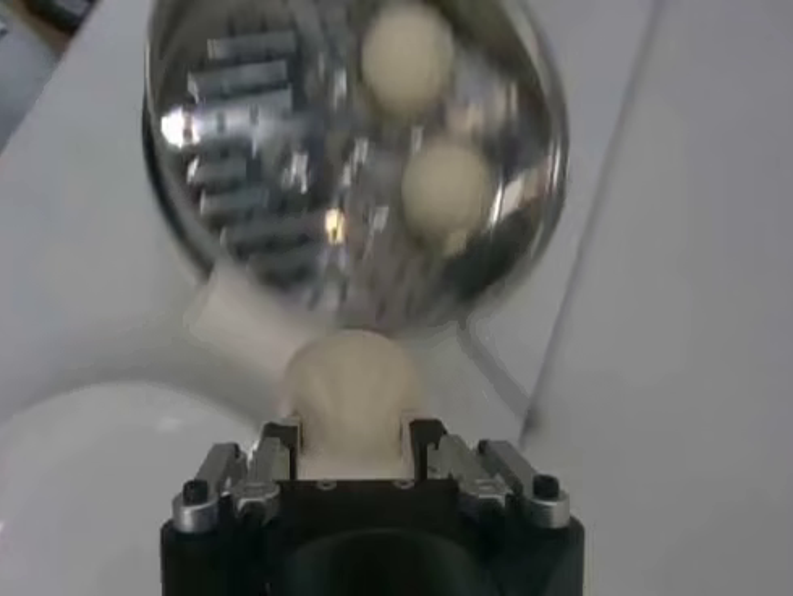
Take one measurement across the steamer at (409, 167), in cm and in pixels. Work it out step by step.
True size: about 29.5 cm
Edge pixels: (151, 167), (565, 167)
Apparent size = 565 - 151 = 414 px
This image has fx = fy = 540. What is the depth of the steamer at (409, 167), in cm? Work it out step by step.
Distance = focal length * true size / apparent size = 540 * 29.5 / 414 = 38.5 cm
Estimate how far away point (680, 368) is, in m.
0.649
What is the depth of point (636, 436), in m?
0.616
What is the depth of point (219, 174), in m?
0.374
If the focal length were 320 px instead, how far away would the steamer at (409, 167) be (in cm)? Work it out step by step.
Distance = focal length * true size / apparent size = 320 * 29.5 / 414 = 22.8 cm
